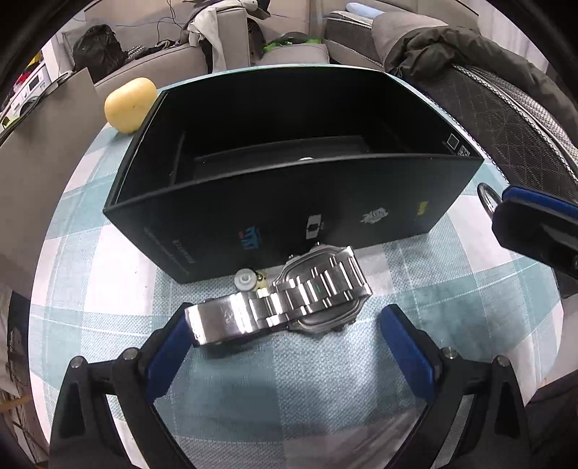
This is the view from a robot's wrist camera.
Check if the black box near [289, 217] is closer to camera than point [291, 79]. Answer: yes
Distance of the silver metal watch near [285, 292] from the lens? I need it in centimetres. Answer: 10.0 cm
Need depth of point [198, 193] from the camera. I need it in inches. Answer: 2.6 in
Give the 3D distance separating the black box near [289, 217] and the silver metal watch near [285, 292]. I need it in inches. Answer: 1.4 in
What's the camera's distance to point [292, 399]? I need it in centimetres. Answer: 9.1 cm
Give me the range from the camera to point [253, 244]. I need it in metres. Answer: 0.099 m
